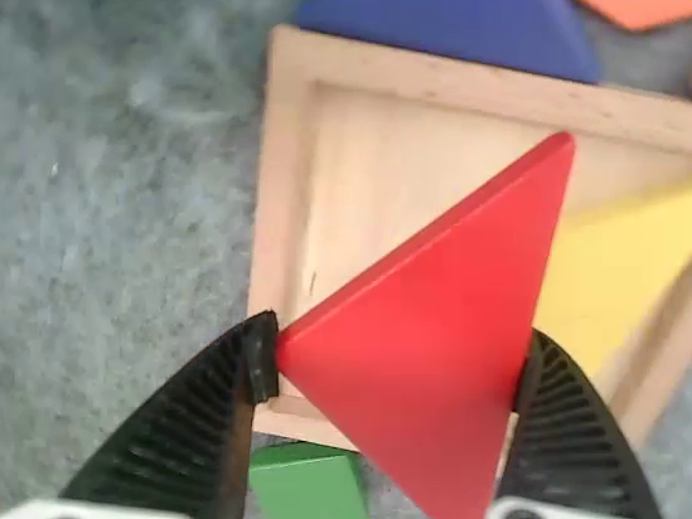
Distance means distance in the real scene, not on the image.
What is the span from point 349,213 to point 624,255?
7.6cm

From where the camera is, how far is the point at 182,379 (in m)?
0.10

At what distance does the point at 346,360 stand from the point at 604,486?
0.161ft

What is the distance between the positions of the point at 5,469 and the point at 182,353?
9.4 cm

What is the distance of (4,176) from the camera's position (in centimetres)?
16.0

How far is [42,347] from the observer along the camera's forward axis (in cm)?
19.1

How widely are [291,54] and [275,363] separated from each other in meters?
0.07

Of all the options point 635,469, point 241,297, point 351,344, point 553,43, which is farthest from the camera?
point 241,297

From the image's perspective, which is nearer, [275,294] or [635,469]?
[635,469]

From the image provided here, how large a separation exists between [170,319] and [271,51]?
3.64 inches

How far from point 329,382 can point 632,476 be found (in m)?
0.06

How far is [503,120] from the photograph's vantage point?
150 millimetres

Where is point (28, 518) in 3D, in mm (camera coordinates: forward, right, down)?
(72, -40, 33)

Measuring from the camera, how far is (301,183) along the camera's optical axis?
6.29 inches

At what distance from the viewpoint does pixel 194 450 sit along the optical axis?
0.09m

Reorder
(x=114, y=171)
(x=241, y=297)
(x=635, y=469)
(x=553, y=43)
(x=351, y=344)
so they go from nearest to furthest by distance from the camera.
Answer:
(x=635, y=469) < (x=351, y=344) < (x=553, y=43) < (x=114, y=171) < (x=241, y=297)

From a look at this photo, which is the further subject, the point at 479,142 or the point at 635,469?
the point at 479,142

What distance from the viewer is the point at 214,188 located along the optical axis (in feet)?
0.53

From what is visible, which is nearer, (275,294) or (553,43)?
(553,43)

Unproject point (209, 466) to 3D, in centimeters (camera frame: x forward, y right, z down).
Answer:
(8.7, -2.0, 3.1)

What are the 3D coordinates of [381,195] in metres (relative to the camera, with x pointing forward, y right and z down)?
(0.161, 0.010, -0.018)

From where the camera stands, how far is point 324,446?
203 millimetres

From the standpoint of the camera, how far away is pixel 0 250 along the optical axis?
0.566 ft
